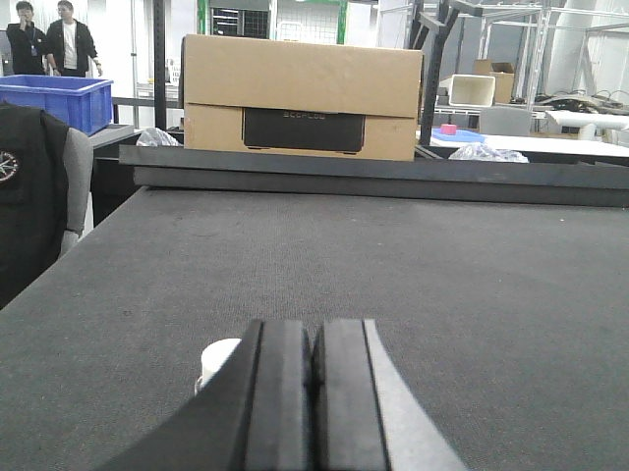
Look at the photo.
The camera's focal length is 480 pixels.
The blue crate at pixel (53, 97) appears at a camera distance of 118.4 cm.
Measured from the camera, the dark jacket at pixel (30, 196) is 95.6 cm away.
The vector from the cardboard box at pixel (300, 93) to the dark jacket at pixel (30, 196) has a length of 56.6 cm.
